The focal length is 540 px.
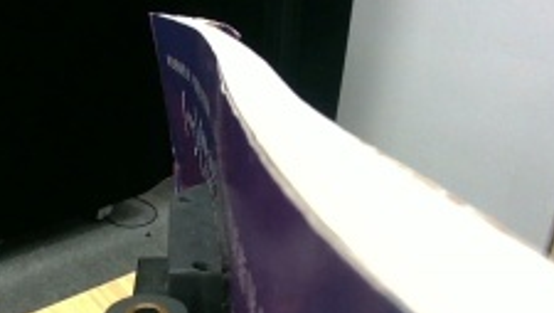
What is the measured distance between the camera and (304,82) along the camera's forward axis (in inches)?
64.02

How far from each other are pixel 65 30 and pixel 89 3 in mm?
94

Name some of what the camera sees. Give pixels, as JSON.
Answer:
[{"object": "book", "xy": [409, 306]}]

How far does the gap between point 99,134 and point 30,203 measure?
27.9 cm

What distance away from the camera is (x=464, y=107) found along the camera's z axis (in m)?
1.572

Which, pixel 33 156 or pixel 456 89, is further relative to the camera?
pixel 456 89

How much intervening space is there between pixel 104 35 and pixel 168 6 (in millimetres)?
206

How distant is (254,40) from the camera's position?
162.0 cm

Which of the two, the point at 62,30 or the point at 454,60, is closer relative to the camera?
the point at 62,30

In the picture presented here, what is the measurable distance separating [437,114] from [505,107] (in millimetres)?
191

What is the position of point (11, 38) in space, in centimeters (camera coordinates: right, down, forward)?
(-63.5, -28.6, 121.6)

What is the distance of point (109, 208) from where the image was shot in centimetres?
185.0

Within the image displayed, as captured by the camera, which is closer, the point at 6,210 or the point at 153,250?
the point at 6,210

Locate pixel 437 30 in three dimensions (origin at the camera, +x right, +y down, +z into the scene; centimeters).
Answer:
(42.6, -34.0, 157.5)

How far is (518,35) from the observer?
4.703 ft

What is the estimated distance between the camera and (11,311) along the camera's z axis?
1.340m

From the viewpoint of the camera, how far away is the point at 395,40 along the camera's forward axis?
1674 millimetres

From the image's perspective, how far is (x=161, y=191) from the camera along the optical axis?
2.010 metres
